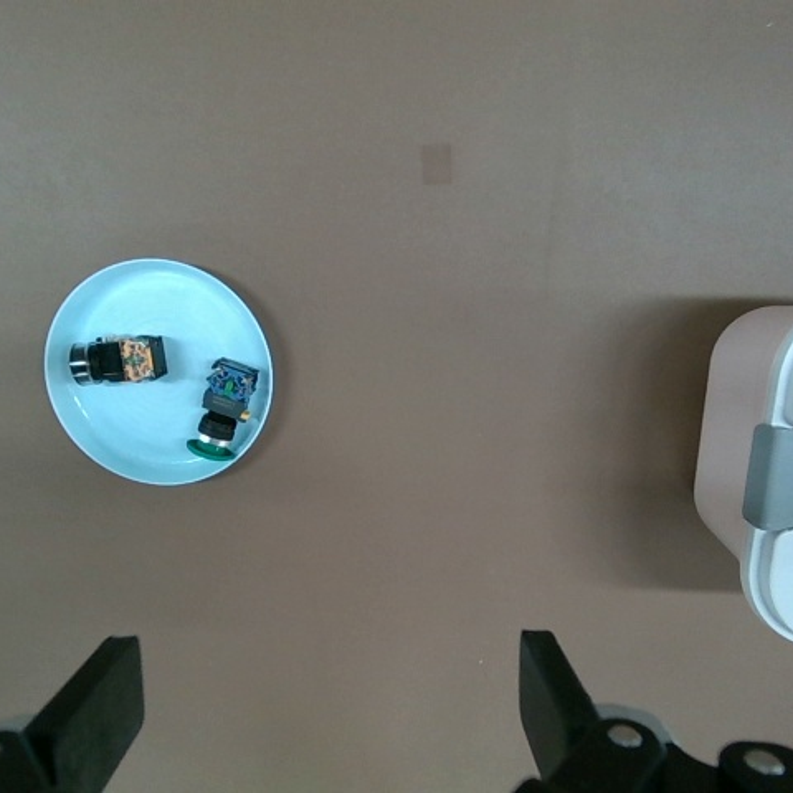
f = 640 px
For the light blue plate at (132, 428), the width is 18cm.
